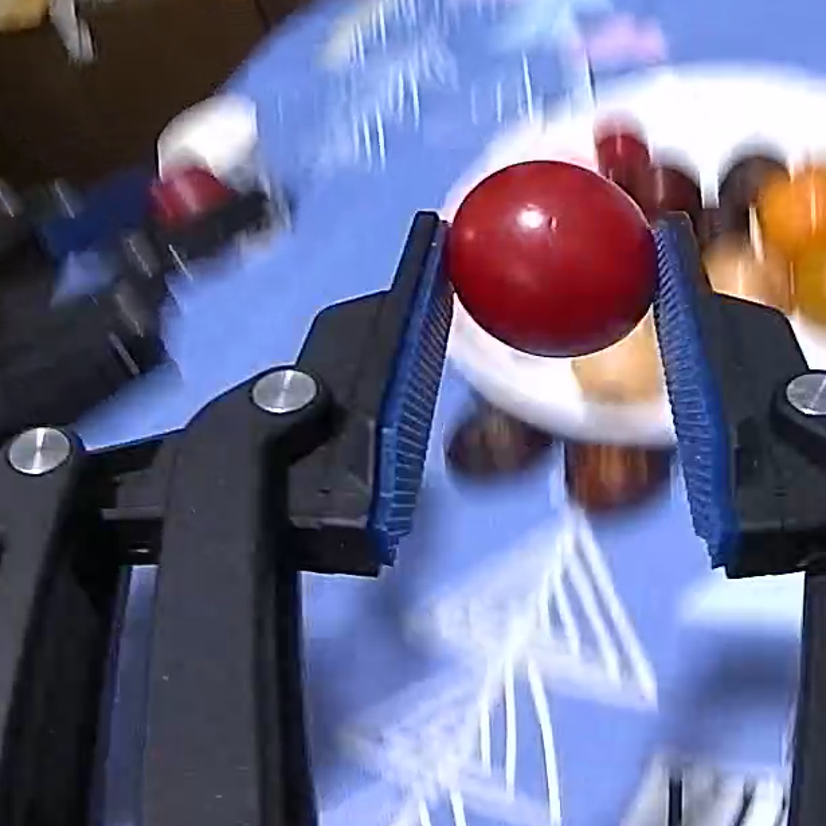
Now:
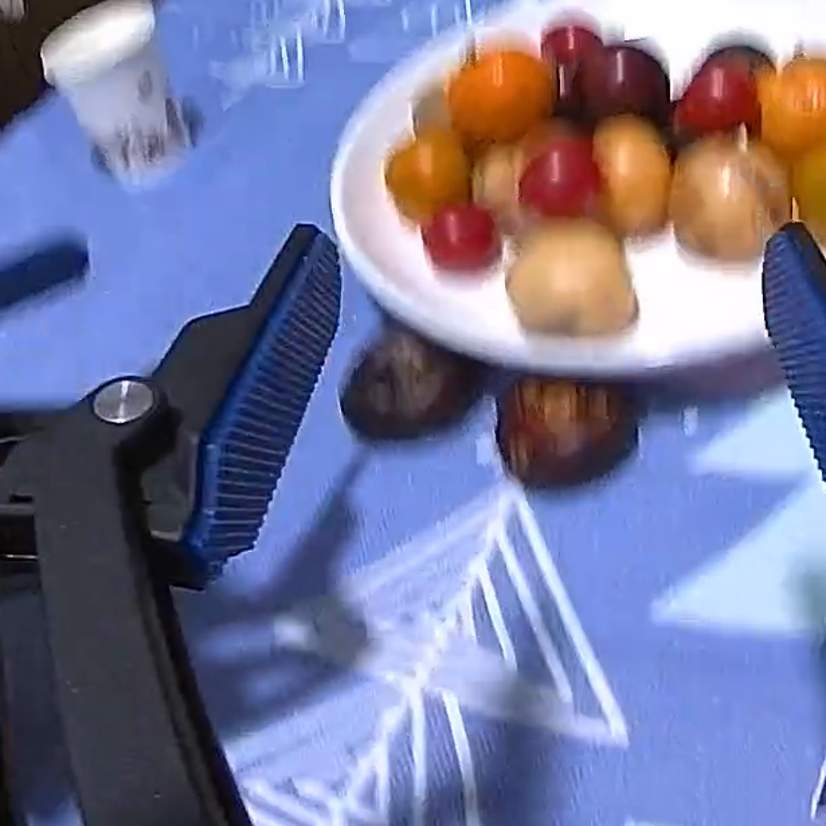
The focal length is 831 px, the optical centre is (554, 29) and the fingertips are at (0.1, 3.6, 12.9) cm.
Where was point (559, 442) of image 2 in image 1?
[610, 491]
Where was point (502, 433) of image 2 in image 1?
[569, 473]
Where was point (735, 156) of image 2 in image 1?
[747, 253]
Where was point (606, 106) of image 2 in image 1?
[648, 211]
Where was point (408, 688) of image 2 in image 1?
[498, 671]
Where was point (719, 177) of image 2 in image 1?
[733, 272]
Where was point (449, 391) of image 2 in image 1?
[525, 439]
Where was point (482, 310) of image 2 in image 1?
[545, 385]
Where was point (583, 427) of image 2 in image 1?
[629, 480]
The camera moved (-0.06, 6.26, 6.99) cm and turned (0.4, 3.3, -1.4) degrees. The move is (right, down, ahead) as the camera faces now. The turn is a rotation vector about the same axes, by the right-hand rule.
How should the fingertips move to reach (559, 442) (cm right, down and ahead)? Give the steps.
In image 1: (610, 491)
Lens distortion: too large to triangulate
Estimated depth: about 22.0 cm
Right of the camera: about 0.2 cm
Down from the camera: about 12.0 cm
Offset = (right, down, depth) - fingertips = (0.2, 12.0, 22.0) - (0.1, 3.6, 12.9) = (0.1, 8.4, 9.1) cm
Is that point where the fingertips would close? no
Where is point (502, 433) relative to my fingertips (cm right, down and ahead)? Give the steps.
In image 1: (569, 473)
Lens distortion: too large to triangulate
Estimated depth: about 23.0 cm
Right of the camera: about -1.6 cm
Down from the camera: about 12.2 cm
Offset = (right, down, depth) - fingertips = (-1.6, 12.2, 23.0) - (0.1, 3.6, 12.9) = (-1.7, 8.6, 10.1) cm
Is that point where the fingertips would close? no
